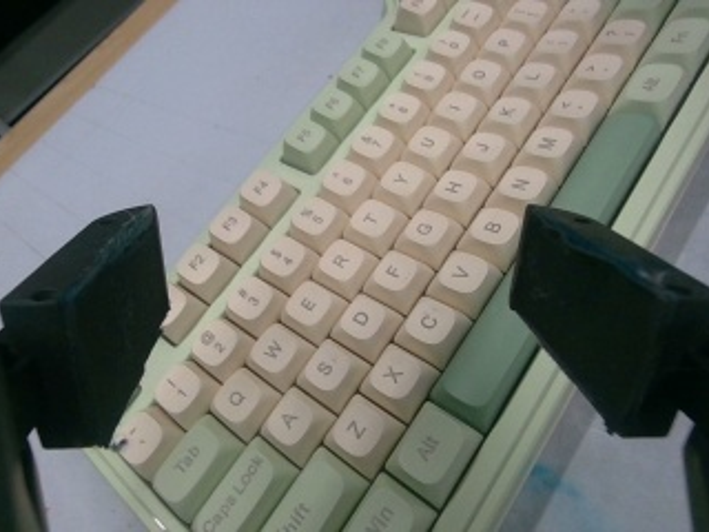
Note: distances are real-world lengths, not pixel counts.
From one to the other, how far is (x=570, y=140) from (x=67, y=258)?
154 mm

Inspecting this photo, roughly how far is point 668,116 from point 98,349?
185mm

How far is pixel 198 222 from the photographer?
242 mm

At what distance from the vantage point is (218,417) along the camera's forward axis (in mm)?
151

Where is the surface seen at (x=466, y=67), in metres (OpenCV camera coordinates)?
(0.044, -0.079, 0.195)

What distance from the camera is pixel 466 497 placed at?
12.7 centimetres

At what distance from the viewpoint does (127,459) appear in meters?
0.145

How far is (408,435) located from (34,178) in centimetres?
31.3

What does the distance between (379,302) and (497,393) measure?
4.4 cm

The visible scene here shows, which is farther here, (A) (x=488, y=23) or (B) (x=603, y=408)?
(A) (x=488, y=23)

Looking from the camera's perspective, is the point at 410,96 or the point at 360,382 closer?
the point at 360,382

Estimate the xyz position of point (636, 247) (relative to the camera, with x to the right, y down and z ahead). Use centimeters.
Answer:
(4.8, -0.3, 8.7)

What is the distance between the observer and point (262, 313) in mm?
161

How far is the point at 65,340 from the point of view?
6.7cm

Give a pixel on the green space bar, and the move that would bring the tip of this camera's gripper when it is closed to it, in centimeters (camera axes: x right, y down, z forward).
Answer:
(612, 162), offset (8.6, -2.8, 5.1)

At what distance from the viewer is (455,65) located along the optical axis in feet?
0.647

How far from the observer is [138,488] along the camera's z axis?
5.77 inches
